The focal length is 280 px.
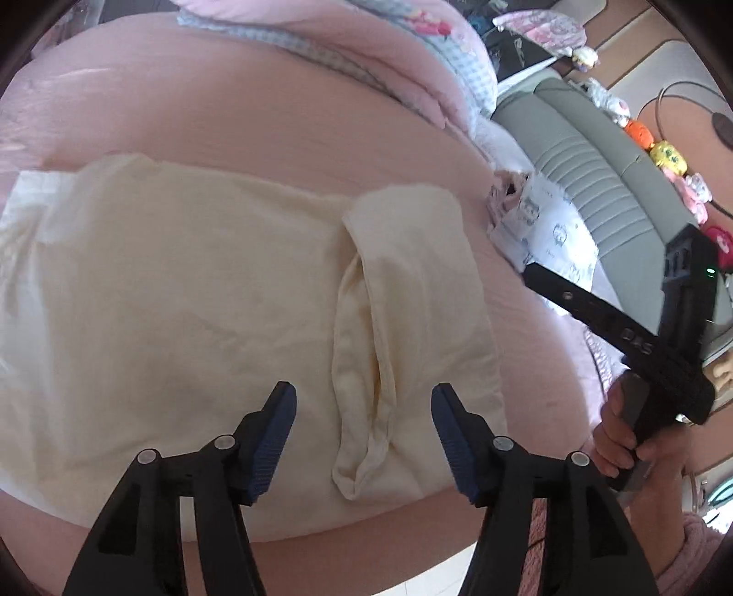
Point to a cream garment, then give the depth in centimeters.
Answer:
(183, 298), 14.0 centimeters

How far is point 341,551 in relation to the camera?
0.117 m

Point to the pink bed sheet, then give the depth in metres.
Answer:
(274,114), 0.274 metres

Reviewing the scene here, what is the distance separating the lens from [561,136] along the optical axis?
797 millimetres

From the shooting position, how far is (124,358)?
107 millimetres

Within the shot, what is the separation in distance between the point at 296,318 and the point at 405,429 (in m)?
0.100

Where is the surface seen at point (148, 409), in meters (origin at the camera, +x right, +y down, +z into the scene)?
(-0.108, 0.049, 0.104)

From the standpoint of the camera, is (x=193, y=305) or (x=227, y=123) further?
(x=227, y=123)

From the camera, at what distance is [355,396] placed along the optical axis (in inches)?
6.31

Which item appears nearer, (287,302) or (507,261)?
(287,302)

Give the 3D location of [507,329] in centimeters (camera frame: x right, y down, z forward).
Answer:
(17.3, 2.2, 30.6)

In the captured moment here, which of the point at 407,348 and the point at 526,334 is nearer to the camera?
the point at 407,348

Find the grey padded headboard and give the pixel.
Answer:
(595, 174)

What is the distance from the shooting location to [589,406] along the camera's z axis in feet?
1.240

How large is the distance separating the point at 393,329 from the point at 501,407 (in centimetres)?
13.9

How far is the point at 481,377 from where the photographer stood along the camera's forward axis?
0.220 meters

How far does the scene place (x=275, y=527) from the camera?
0.358ft

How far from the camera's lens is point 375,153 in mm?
341

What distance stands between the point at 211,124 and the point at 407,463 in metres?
0.350

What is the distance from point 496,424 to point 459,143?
699 millimetres
